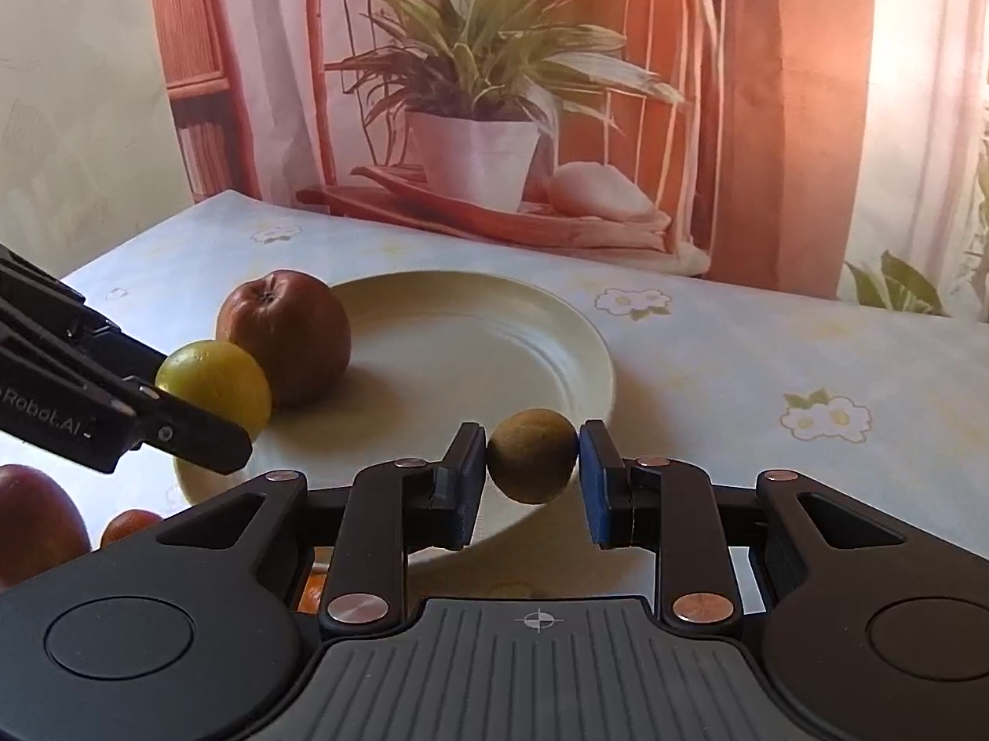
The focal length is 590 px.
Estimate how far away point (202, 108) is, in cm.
64.6
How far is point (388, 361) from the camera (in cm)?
29.0
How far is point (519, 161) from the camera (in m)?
0.487
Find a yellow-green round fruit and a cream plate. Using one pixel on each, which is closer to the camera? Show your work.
Yellow-green round fruit: at (530, 454), depth ~ 12.7 cm
Cream plate: at (447, 347), depth ~ 29.5 cm
Compare the depths: 12.7 < 29.5
Closer: yellow-green round fruit
